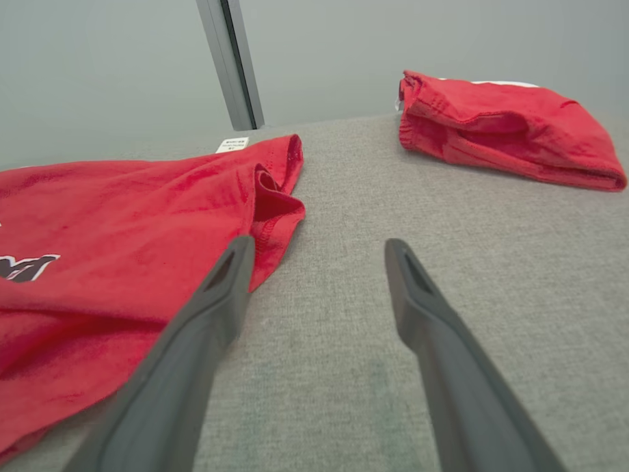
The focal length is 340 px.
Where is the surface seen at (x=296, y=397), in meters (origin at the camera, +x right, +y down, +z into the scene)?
(-0.007, 0.064, 0.135)

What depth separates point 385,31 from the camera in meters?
0.540

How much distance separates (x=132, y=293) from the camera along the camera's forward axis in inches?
6.16

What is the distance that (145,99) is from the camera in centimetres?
60.5

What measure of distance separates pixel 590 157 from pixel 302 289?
0.651 feet

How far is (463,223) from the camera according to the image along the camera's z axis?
0.645 ft

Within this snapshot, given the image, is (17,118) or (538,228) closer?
(538,228)

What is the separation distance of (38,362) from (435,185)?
24.0cm

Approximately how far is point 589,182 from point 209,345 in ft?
0.817

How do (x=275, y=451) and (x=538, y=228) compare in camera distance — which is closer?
(x=275, y=451)

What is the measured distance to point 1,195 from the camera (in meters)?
0.255

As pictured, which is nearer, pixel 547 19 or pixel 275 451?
pixel 275 451

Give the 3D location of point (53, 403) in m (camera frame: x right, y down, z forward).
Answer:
(-0.105, 0.068, 0.135)

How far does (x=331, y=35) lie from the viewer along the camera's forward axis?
1.791ft

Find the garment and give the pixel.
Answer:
(91, 233)

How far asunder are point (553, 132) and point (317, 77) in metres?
0.467

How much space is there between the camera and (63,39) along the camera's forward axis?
541mm

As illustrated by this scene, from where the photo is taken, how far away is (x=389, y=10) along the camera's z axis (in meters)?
0.520
